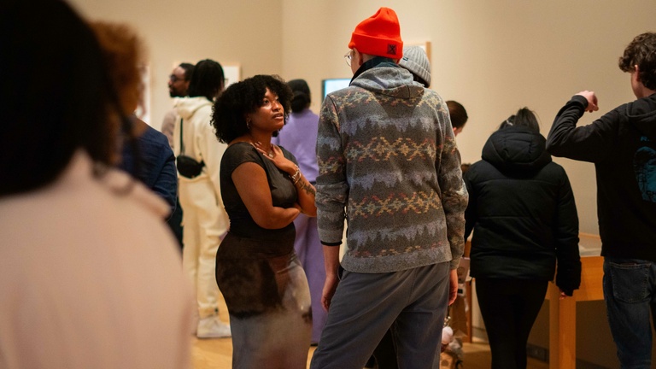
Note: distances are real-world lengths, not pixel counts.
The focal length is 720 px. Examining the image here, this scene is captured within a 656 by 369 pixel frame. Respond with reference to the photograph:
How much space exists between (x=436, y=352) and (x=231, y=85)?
135cm

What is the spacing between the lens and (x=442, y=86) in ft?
17.8

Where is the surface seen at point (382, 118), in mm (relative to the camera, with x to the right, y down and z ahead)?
(162, -198, 2148)

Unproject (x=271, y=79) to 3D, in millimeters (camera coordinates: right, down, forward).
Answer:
(-232, -431, 2934)

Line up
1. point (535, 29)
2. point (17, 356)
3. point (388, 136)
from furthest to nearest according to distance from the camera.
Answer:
point (535, 29) → point (388, 136) → point (17, 356)

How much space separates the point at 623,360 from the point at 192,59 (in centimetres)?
618

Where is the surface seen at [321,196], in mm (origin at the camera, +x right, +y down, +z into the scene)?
(-20, 39, 2256)

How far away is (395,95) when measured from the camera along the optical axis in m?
2.18

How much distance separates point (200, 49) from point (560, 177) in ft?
18.6

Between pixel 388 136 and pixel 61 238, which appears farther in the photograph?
pixel 388 136

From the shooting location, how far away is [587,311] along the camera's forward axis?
166 inches

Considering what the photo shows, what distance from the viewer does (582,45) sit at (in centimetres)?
421

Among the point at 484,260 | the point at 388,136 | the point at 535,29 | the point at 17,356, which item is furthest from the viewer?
the point at 535,29

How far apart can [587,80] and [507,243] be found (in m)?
1.53

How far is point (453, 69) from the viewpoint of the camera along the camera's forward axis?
5.30m

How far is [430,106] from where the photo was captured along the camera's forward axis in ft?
7.32

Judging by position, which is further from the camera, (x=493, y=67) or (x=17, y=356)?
(x=493, y=67)

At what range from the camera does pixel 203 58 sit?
26.3 feet

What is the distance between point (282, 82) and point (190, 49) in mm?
5301

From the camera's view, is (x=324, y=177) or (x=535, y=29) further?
(x=535, y=29)

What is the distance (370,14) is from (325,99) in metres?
4.34

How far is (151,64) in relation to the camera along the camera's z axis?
303 inches

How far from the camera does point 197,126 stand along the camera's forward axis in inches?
187
